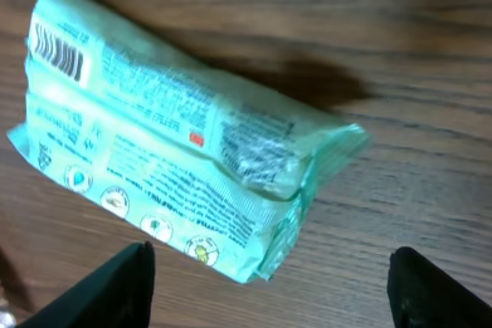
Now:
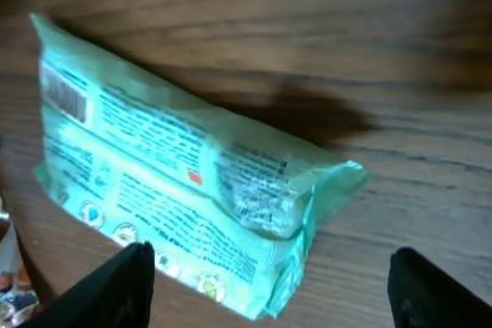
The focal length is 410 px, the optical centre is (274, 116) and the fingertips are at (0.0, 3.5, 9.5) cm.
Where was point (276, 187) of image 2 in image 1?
[282, 148]
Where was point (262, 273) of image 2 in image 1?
[258, 234]
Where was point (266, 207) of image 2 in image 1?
[269, 168]
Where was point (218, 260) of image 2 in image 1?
[212, 224]
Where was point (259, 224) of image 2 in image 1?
[261, 185]
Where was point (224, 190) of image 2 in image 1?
[228, 150]
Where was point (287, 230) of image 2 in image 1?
[288, 191]
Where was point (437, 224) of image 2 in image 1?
[424, 190]
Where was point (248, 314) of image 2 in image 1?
[238, 278]
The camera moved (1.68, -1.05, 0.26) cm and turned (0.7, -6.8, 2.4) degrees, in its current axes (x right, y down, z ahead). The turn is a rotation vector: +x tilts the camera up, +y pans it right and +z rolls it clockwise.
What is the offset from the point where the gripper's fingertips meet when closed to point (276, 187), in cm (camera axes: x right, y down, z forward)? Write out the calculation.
In image 1: (282, 148)
Lens distortion: small
Without the rotation = (282, 148) rotated by (-0.7, 6.8, -2.4) degrees = (333, 152)
Shift in x = 333 − 276 = 57 px
Pixels from centre = 333 − 274 = 59 px
Depth = (focal length × move right − pixels from centre × move ahead) / shift = (410 × 1.68 − 59 × 0.26) / 57 = (688.8 − 15.34) / 57 = 673.46 / 57 = 11.8 cm
Right of the camera = (x − centre x) × depth / focal length = (276 − 274) × 11.8 / 410 = 0.1 cm
Down from the camera = (y − centre y) × depth / focal length = (187 − 116) × 11.8 / 410 = 2.0 cm
Offset = (right, down, depth) − fingertips = (0.1, 2.0, 11.8) − (0.0, 3.5, 9.5) = (0.1, -1.5, 2.3) cm
Would closing now pinch that exact spot? no
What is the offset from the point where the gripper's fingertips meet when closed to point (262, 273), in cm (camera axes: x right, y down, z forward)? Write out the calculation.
In image 1: (258, 234)
Lens distortion: small
Without the rotation = (258, 234) rotated by (-0.7, 6.8, -2.4) degrees = (312, 239)
Shift in x = 312 − 262 = 50 px
Pixels from centre = 312 − 274 = 38 px
Depth = (focal length × move right − pixels from centre × move ahead) / shift = (410 × 1.68 − 38 × 0.26) / 50 = (688.8 − 9.88) / 50 = 678.92 / 50 = 13.6 cm
Right of the camera = (x − centre x) × depth / focal length = (262 − 274) × 13.6 / 410 = -0.4 cm
Down from the camera = (y − centre y) × depth / focal length = (273 − 116) × 13.6 / 410 = 5.2 cm
Offset = (right, down, depth) − fingertips = (-0.4, 5.2, 13.6) − (0.0, 3.5, 9.5) = (-0.4, 1.7, 4.1) cm
Would closing now pinch that exact spot? no
